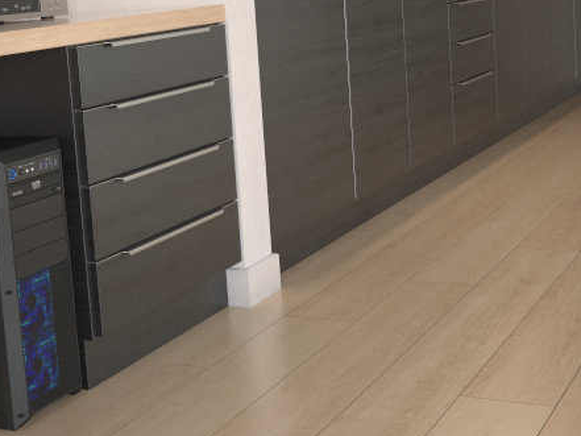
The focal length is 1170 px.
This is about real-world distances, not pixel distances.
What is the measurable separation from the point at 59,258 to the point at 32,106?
1.03 feet

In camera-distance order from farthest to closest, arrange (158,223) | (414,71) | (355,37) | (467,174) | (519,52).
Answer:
1. (519,52)
2. (467,174)
3. (414,71)
4. (355,37)
5. (158,223)

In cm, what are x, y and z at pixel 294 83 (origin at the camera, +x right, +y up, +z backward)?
(1, 36, -315)

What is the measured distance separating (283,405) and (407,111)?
190 cm

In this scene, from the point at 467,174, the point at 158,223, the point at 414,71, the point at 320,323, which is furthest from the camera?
the point at 467,174

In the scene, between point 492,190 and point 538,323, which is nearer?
point 538,323

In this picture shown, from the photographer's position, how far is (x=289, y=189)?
10.3ft

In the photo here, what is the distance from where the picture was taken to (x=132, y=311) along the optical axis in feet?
8.06

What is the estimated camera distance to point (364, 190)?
363 cm

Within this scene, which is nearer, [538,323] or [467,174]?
[538,323]

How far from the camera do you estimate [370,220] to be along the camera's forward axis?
3794 millimetres

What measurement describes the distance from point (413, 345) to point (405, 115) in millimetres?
1519

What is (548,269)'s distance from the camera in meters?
3.10

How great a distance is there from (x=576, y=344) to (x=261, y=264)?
2.68 feet

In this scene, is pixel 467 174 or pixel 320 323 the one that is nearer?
pixel 320 323

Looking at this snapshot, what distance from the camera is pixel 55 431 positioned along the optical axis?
2.20 meters

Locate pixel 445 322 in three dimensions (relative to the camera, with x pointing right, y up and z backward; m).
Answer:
(0.35, -0.23, -2.72)

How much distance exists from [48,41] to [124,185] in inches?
15.1

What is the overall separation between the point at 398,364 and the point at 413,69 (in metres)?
1.76

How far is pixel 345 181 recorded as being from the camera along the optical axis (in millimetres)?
3494

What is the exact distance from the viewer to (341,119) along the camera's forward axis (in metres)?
3.45

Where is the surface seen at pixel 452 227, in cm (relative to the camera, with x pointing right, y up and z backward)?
(49, -3, -364)

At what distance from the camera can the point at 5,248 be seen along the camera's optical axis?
2.13 m
